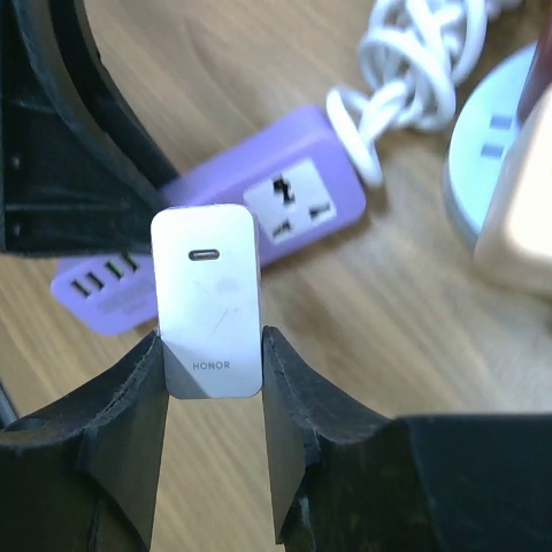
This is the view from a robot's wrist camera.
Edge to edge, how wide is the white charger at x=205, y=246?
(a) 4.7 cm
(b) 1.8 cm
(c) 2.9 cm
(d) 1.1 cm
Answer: (c)
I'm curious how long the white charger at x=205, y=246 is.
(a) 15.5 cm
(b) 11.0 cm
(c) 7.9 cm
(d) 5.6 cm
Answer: (d)
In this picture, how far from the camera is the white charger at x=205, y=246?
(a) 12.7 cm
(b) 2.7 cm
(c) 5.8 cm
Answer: (a)
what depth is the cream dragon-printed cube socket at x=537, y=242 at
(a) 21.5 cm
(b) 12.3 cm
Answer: (b)
